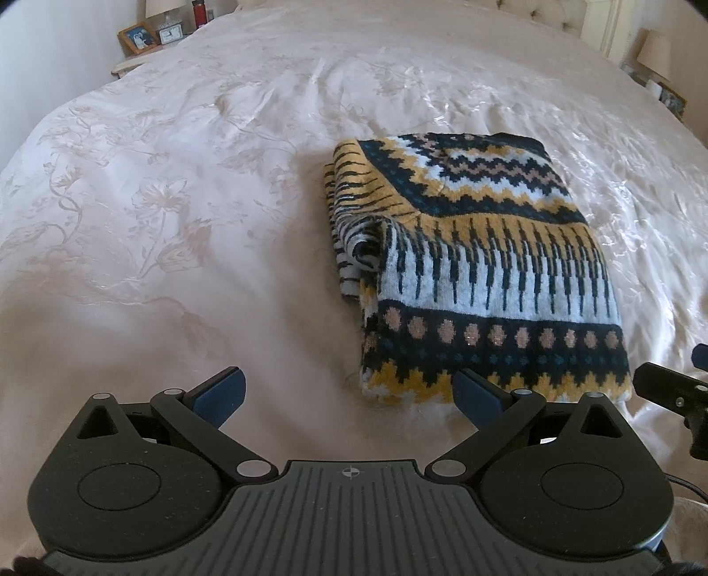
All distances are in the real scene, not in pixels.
The distance separating the spot at (x=98, y=285) and the spot at (x=524, y=342) is roughly 32.5cm.
The spot at (x=571, y=442) sits 6.0cm from the camera.
The spot at (x=524, y=342) has a depth from the camera of 17.7cm.
The distance from the camera to the spot at (x=432, y=28) is 62.9cm.
The spot at (x=467, y=307) sits 18.1cm from the camera.
